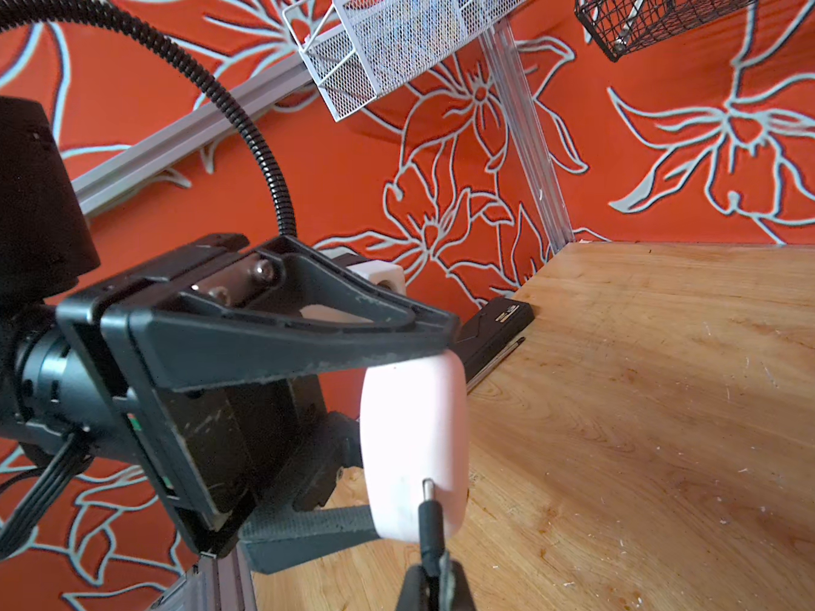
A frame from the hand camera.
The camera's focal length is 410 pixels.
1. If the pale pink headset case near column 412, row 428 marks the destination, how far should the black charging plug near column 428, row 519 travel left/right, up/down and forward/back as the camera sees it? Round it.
Left by 0 centimetres, then up by 2 centimetres, then forward by 1 centimetre.
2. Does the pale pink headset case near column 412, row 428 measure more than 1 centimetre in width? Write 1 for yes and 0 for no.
1
